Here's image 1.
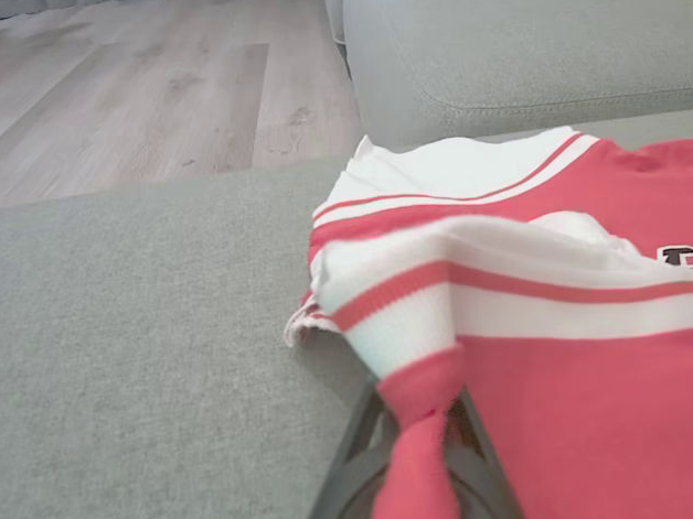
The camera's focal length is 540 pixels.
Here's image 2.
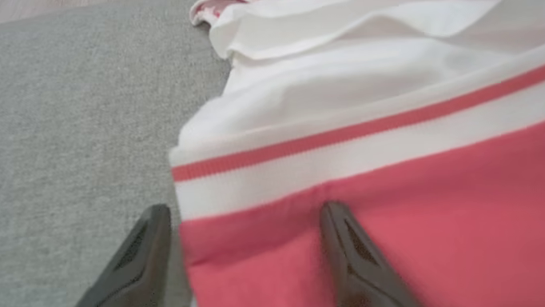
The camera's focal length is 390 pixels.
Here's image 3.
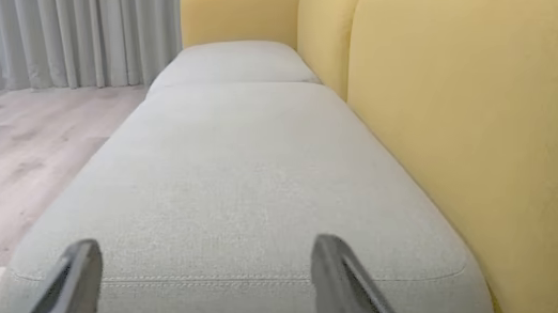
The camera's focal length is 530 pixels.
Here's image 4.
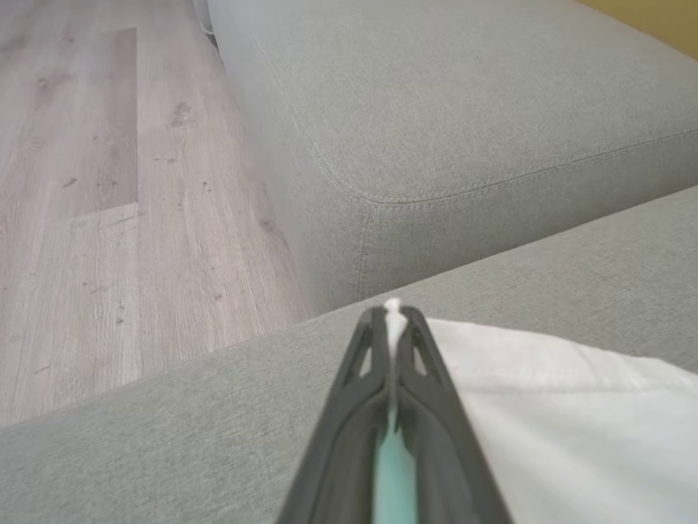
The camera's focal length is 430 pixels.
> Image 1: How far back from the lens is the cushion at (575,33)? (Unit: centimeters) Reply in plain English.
The z-distance from the camera to the cushion at (575,33) is 60.4 centimetres.
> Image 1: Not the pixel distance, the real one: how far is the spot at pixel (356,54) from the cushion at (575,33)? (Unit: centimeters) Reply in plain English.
Measured in 3D, the distance from the spot at pixel (356,54) to the cushion at (575,33) is 58.4 centimetres.
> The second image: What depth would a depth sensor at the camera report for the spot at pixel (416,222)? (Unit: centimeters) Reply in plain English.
The camera sees the spot at pixel (416,222) at a depth of 9.5 centimetres.
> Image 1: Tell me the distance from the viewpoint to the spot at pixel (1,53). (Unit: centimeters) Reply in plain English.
The spot at pixel (1,53) appears at a camera distance of 252.6 centimetres.
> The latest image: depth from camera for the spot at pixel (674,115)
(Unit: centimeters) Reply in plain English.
The spot at pixel (674,115) sits 43.1 centimetres from the camera.
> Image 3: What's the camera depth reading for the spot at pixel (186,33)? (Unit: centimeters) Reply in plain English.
The picture puts the spot at pixel (186,33) at a depth of 279.4 centimetres.
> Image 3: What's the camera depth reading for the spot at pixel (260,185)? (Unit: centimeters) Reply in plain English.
The spot at pixel (260,185) lies at roughly 70.2 centimetres from the camera.
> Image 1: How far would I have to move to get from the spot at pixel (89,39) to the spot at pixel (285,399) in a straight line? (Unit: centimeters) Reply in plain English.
The Euclidean distance from the spot at pixel (89,39) to the spot at pixel (285,399) measures 284.2 centimetres.
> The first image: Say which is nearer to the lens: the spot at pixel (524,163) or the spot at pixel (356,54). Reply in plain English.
From the camera's viewpoint, the closer of the spot at pixel (524,163) and the spot at pixel (356,54) is the spot at pixel (524,163).
